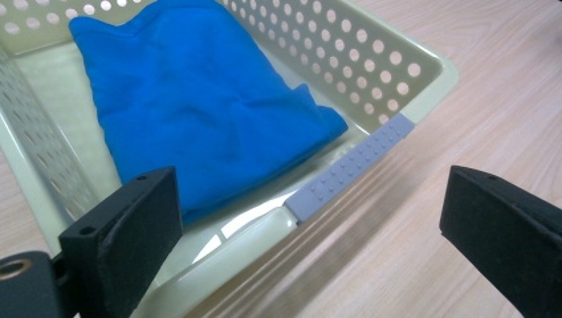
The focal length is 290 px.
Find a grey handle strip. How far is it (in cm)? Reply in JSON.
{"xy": [318, 191], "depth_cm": 11.0}
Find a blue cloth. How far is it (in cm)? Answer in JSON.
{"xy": [202, 113], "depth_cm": 20.1}
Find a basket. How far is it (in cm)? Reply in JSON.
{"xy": [373, 76], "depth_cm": 21.3}
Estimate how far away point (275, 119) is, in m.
0.212
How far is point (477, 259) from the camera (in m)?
0.079
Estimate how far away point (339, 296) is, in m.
0.168
